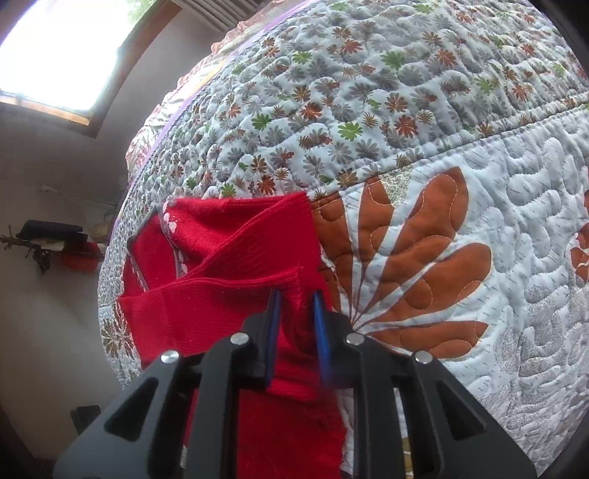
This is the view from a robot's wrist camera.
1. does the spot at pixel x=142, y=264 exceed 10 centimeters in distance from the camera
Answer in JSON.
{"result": true}
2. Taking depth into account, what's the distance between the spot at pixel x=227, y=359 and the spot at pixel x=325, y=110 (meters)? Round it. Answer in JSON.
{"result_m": 0.14}
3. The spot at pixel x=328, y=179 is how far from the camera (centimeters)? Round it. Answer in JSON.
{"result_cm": 13}
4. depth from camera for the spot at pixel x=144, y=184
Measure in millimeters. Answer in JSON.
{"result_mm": 244}
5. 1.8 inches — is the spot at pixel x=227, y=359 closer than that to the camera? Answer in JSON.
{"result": false}
